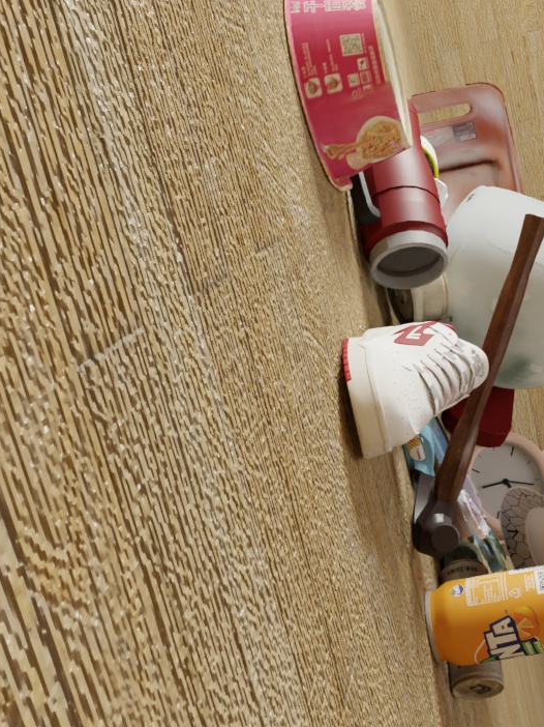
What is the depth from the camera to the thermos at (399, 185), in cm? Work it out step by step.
Edge pixels: (408, 105), (442, 273)
Real size parallel to the image plane ≈ 17.3 cm
Apparent size = √((442 − 408)² + (273 − 105)²) = 171 px
Focal length ≈ 950 px
Depth = focal length × real size ÷ apparent size = 950 × 17.3 ÷ 171 = 96.1 cm
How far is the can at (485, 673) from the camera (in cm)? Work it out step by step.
Edge pixels: (459, 552), (479, 699)
Real size parallel to the image plane ≈ 15.4 cm
Apparent size = √((479 − 459)² + (699 − 552)²) = 148 px
Depth = focal length × real size ÷ apparent size = 950 × 15.4 ÷ 148 = 98.9 cm
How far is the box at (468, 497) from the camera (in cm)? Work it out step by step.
Edge pixels: (437, 420), (459, 559)
Real size parallel to the image plane ≈ 15.8 cm
Apparent size = √((459 − 437)² + (559 − 420)²) = 141 px
Depth = focal length × real size ÷ apparent size = 950 × 15.8 ÷ 141 = 106.5 cm
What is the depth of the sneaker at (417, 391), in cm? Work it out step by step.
Edge pixels: (347, 396), (488, 363)
Real size parallel to the image plane ≈ 12.0 cm
Apparent size = √((488 − 347)² + (396 − 363)²) = 145 px
Depth = focal length × real size ÷ apparent size = 950 × 12.0 ÷ 145 = 78.6 cm
